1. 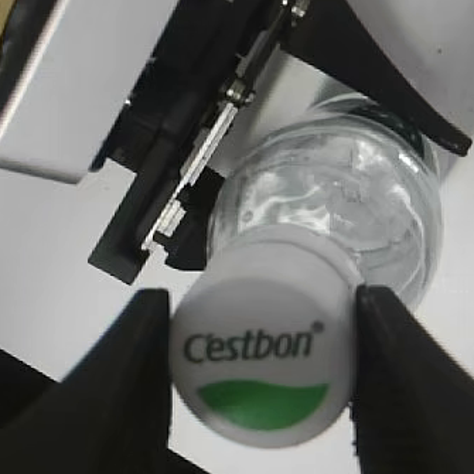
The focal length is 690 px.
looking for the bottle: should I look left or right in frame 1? right
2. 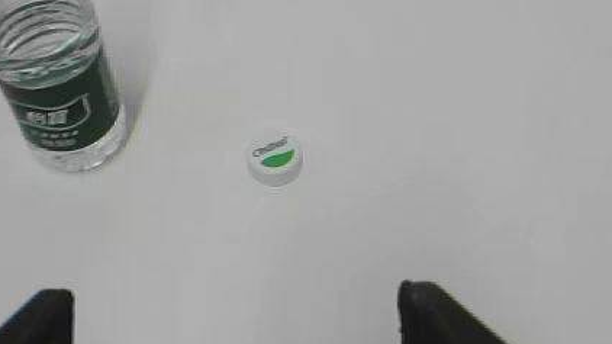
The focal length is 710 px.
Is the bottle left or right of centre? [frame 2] left
